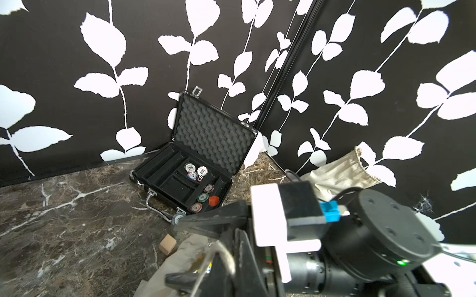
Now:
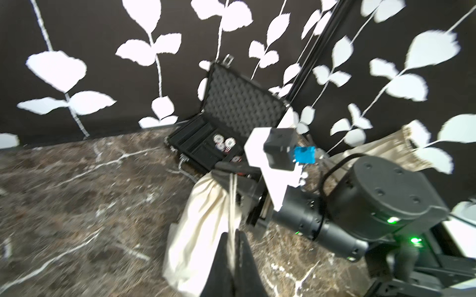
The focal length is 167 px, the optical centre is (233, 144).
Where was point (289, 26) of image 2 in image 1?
[252, 62]
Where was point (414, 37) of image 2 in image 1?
[354, 73]
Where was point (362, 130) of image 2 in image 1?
[323, 151]
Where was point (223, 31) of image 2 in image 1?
[191, 65]
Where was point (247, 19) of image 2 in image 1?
[214, 55]
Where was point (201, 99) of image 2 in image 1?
[171, 127]
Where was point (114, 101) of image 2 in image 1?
[69, 135]
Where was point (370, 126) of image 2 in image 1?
[329, 148]
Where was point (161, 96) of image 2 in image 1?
[126, 127]
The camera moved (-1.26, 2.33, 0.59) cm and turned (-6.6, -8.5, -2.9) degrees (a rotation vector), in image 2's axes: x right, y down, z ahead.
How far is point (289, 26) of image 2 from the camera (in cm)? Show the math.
Match in image 1: (252, 62)
Lens distortion: small, but non-square pixels can throw off triangulation
Depth by eye ≈ 62.6 cm
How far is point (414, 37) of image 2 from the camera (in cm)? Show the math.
Match in image 1: (354, 73)
Lens distortion: small, but non-square pixels can throw off triangulation
Depth by eye ≈ 51.8 cm
